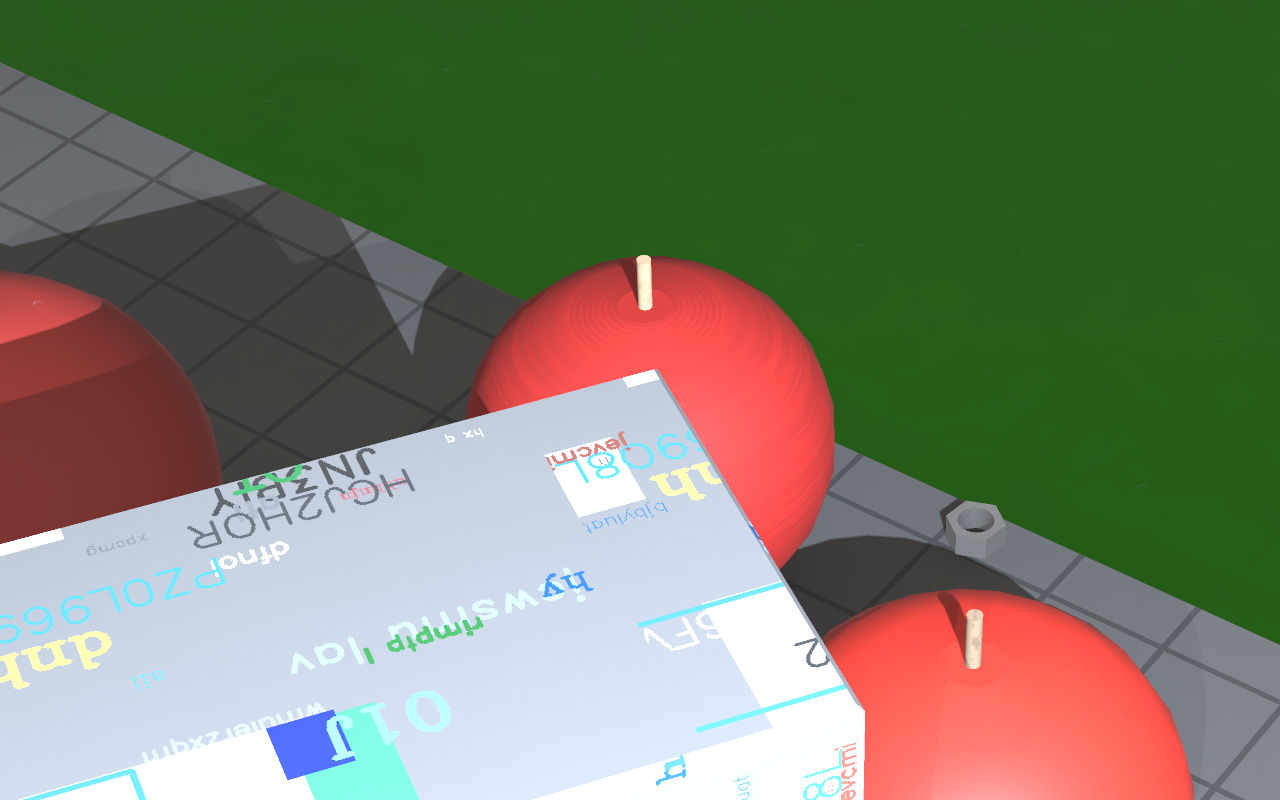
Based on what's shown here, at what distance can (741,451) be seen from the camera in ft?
1.99

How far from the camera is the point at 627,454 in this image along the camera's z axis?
0.43 meters

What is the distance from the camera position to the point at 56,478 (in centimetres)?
58.0

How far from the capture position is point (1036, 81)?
2.33 m

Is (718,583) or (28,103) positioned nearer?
(718,583)

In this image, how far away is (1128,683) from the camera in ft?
1.79

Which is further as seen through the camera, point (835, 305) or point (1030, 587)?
point (835, 305)

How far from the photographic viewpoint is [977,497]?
2.02 meters

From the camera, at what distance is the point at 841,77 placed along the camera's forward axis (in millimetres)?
2335

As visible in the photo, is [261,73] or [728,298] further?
[261,73]

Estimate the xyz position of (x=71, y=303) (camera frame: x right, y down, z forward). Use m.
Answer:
(-0.096, -0.016, 0.605)

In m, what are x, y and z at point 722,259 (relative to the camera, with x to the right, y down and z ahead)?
(0.051, -0.086, 2.193)

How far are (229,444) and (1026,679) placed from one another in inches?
7.97

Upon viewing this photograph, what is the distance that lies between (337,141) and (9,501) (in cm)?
173.3

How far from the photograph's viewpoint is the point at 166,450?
0.59 metres

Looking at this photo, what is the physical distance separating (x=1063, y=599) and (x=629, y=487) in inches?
9.29

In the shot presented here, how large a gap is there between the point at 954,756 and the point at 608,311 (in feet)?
0.40
